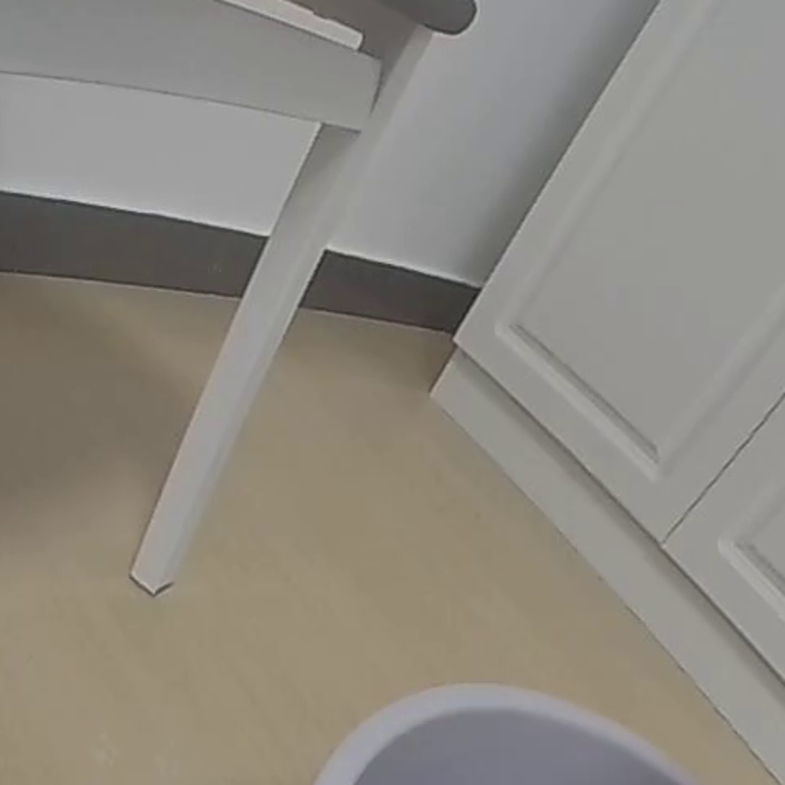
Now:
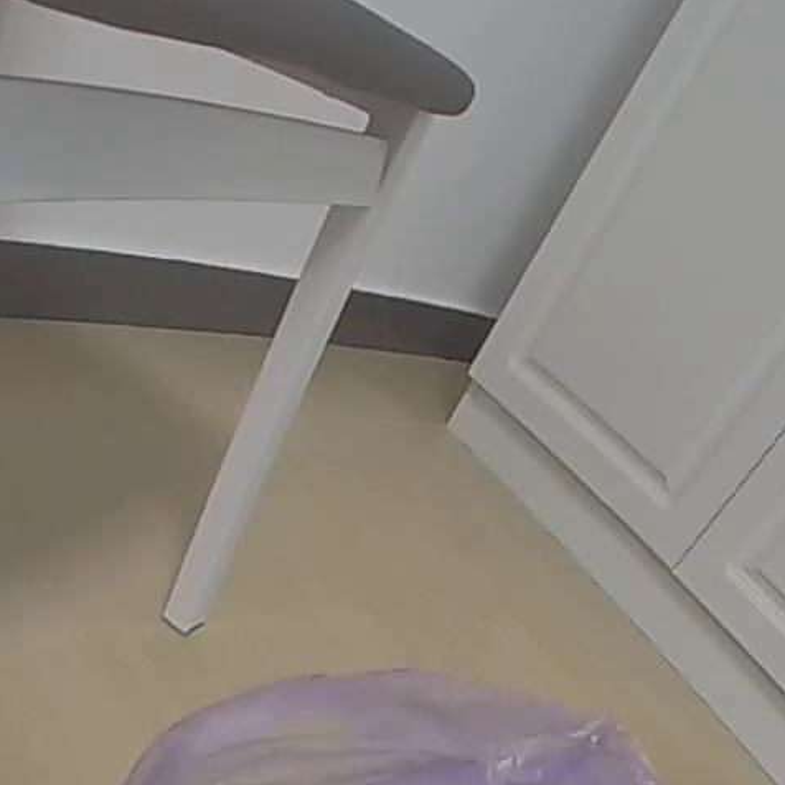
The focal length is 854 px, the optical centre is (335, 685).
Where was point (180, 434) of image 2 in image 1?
[151, 388]
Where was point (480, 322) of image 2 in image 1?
[465, 290]
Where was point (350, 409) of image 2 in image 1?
[329, 375]
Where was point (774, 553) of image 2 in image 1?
[766, 527]
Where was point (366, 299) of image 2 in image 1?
[347, 261]
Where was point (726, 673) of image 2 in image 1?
[714, 651]
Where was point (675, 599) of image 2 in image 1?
[662, 574]
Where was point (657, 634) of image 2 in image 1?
[643, 610]
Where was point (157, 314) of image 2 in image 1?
[131, 270]
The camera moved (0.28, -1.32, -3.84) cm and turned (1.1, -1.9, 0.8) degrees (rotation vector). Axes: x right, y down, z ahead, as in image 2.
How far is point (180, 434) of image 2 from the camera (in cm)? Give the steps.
Same point in image 1: (151, 388)
Lens distortion: too large to triangulate
Depth by eye ≈ 87.8 cm
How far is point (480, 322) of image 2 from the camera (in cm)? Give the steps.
Same point in image 1: (465, 290)
Lens distortion: too large to triangulate
Depth by eye ≈ 136.5 cm
